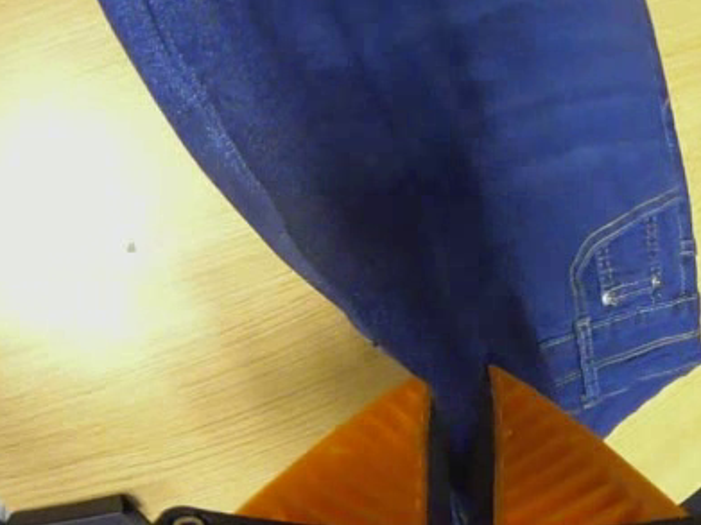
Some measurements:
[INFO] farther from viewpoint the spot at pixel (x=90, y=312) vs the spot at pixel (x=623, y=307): spot at pixel (x=623, y=307)
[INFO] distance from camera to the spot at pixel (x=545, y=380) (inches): 10.4
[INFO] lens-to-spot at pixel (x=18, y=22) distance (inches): 7.3
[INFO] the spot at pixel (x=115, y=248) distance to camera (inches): 8.3
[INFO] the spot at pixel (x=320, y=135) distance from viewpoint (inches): 8.5
